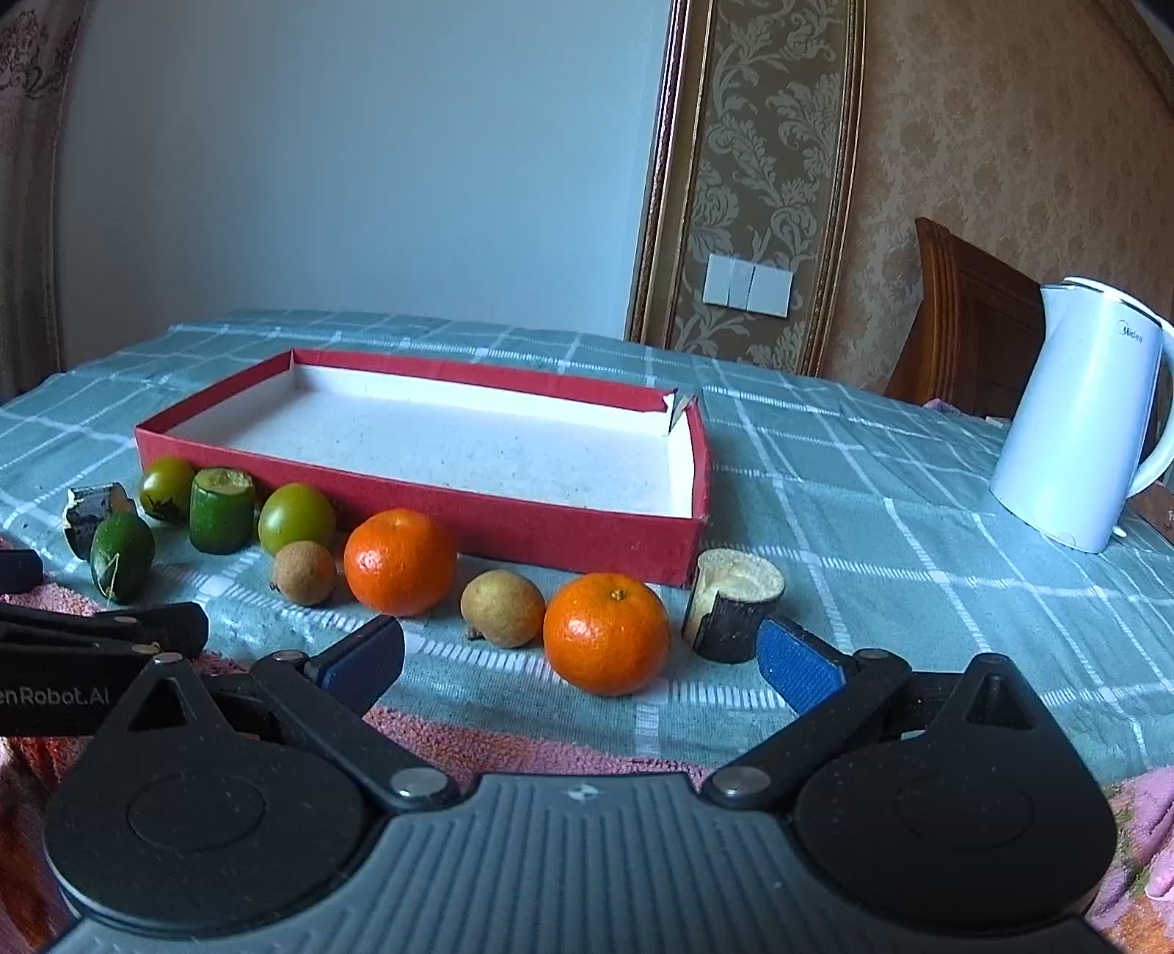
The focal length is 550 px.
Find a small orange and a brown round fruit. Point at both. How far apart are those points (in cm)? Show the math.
Small orange: at (605, 627), depth: about 16.4 cm
Brown round fruit: at (503, 607), depth: about 18.0 cm
Difference in the image plane: about 3.3 cm
Depth difference = 18.0 - 16.4 = 1.6 cm
Straight-line distance = sqrt(difference in the image plane^2 + depth difference^2) = sqrt(3.3^2 + 1.6^2) = 3.7 cm
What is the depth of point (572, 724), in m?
0.165
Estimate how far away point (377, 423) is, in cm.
34.8
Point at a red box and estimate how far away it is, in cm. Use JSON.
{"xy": [572, 442], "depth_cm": 36.2}
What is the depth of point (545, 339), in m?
0.658
